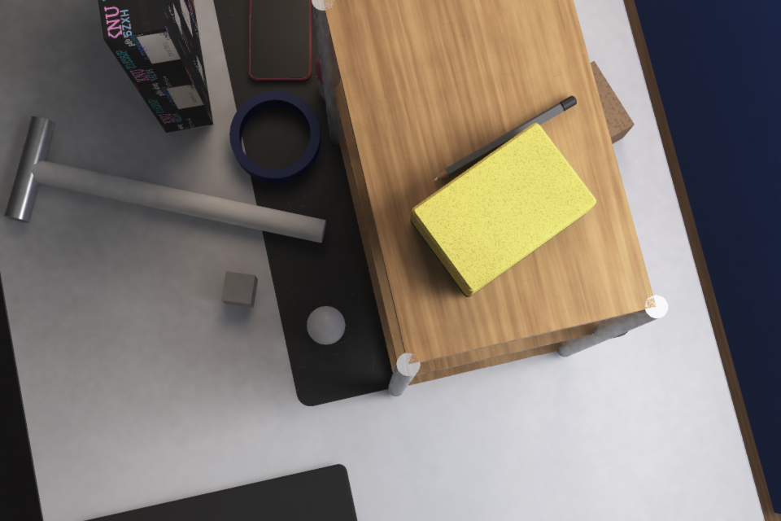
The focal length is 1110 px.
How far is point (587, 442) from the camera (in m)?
1.157
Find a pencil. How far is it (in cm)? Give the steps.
Position in the image: (506, 137)
Edge pixels: (434, 180), (575, 98)
Span in pixels = √((575 − 434)² + (180 − 98)²) = 163 px
Physical span ≈ 12.0 cm
Depth = focal length × physical span ÷ span in pixels = 1110 × 12.0 ÷ 163 = 81.7 cm
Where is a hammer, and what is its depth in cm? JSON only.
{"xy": [137, 192], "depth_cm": 116.4}
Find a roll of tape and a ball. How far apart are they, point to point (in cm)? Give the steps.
Roll of tape: pixel (261, 104), depth ≈ 119.0 cm
Ball: pixel (325, 325), depth ≈ 113.1 cm
Gap across the image ≈ 24.4 cm
Depth gap = 119.0 − 113.1 = 5.9 cm
Straight-line distance = √(gap across the image² + depth gap²) = √(24.4² + 5.9²) = 25.1 cm
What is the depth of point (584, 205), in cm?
77.2
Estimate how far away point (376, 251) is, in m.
0.985
